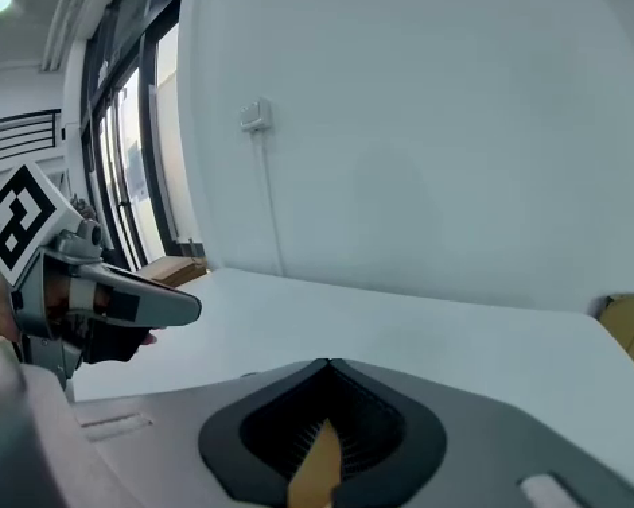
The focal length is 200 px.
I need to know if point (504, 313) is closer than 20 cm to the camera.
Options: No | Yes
No
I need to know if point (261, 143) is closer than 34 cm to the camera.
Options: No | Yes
No
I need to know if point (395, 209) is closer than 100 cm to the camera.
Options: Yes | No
Yes
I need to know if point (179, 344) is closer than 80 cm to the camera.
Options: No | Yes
Yes
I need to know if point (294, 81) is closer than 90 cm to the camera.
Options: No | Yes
Yes
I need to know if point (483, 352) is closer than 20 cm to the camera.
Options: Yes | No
No
